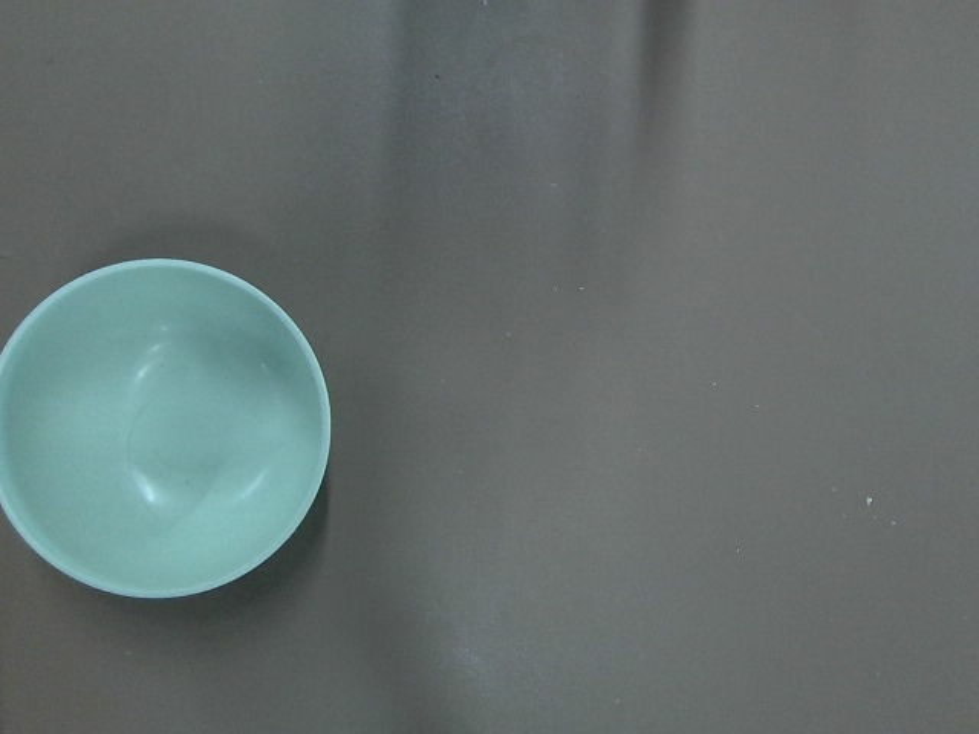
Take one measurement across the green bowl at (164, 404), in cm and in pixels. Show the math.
Real size ≈ 13.6 cm
Edge pixels: (165, 260), (165, 595)
Apparent size = 595 − 260 = 335 px
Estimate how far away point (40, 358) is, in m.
0.291
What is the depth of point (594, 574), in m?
0.349
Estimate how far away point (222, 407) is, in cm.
33.2
